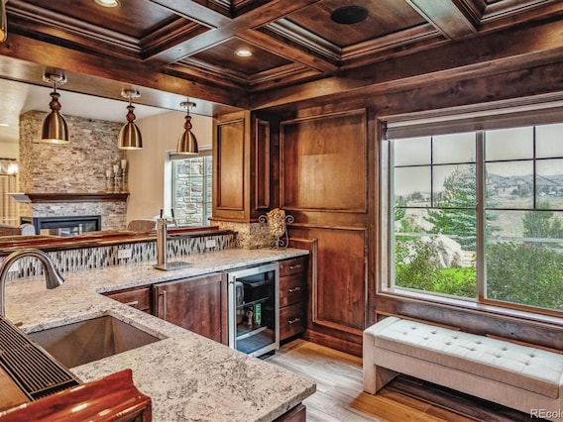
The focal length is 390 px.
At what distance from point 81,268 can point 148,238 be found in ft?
1.95

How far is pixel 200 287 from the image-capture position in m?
2.91

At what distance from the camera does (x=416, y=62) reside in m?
2.83

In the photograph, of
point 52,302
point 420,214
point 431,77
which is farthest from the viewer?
point 420,214

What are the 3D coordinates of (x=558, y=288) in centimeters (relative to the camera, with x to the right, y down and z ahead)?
(198, 56, 278)

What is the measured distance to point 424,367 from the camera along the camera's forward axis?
266 cm

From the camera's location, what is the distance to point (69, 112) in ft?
22.3

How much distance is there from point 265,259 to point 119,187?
212 inches

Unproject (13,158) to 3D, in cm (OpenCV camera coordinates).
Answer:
(-681, -135, 973)

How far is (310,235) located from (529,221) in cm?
190

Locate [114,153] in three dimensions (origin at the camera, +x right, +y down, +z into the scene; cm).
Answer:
(-338, -117, 778)

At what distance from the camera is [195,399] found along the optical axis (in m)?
1.02

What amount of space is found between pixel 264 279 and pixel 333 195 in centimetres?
106

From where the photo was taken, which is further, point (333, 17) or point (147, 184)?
point (147, 184)

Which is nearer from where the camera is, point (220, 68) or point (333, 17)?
point (333, 17)

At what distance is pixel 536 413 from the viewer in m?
2.24

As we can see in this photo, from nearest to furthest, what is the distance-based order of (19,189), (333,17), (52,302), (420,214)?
1. (52,302)
2. (333,17)
3. (420,214)
4. (19,189)

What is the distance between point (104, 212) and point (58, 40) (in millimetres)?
5652

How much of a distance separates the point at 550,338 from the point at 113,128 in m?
7.68

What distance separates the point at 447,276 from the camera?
328 cm

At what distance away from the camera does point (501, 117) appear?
2.88 m

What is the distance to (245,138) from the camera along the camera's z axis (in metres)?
3.94
